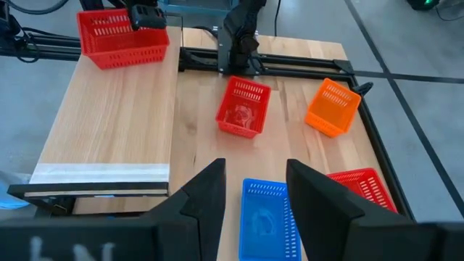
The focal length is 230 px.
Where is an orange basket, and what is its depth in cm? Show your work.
Location: (332, 108)
Endpoints: (314, 98), (352, 120)
Size in pixels = √((352 - 314)² + (120 - 98)²) = 44 px
Actual size ≈ 12.6 cm
Distance from the camera = focal length × actual size / size in pixels = 230 × 12.6 / 44 = 65.9 cm
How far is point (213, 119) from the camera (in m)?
0.608
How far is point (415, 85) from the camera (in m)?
2.008
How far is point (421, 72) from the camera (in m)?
2.116
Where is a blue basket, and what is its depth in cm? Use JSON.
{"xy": [270, 235], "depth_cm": 48.6}
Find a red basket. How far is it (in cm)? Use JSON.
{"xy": [109, 31], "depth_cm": 47.4}
